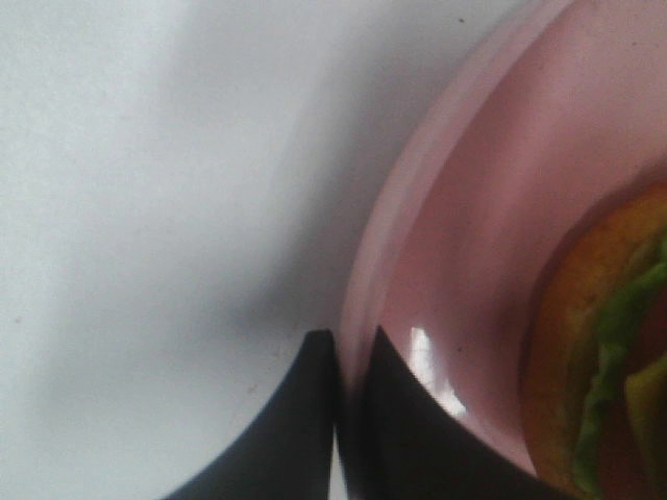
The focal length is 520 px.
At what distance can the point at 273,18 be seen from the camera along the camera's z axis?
118 millimetres

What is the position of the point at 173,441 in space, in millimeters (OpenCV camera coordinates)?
(-42, 55, 137)

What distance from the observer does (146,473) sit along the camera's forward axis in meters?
0.14

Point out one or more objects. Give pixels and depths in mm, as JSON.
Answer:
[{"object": "burger", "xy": [614, 345], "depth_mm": 124}, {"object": "plate", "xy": [469, 208], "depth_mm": 130}]

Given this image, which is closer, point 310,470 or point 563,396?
point 310,470

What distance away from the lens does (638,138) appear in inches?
5.28

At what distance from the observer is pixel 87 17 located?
0.360 feet

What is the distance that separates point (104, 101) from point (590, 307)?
0.402ft

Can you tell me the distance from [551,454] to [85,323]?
0.388 feet

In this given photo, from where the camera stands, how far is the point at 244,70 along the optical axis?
11.9cm

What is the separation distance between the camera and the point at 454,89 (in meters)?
0.13

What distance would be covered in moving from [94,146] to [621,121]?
4.98 inches

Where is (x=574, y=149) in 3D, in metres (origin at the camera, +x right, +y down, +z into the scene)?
(0.061, -0.020, 0.132)

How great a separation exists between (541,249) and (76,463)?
5.14 inches

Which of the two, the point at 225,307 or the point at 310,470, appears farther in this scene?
the point at 225,307

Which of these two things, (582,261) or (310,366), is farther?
(582,261)

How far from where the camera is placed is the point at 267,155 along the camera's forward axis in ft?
0.41

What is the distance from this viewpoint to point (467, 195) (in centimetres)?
12.9
